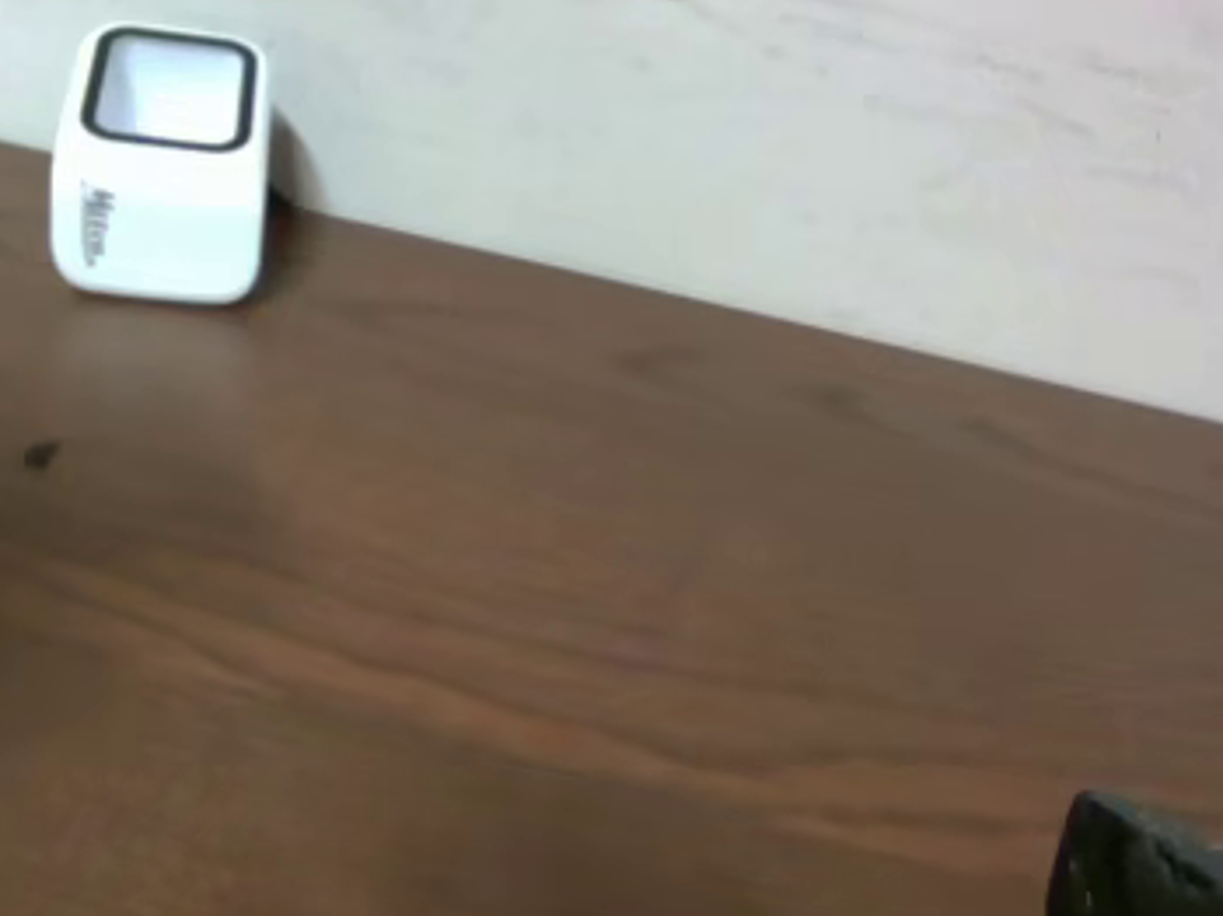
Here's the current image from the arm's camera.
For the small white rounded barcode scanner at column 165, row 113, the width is 9 cm.
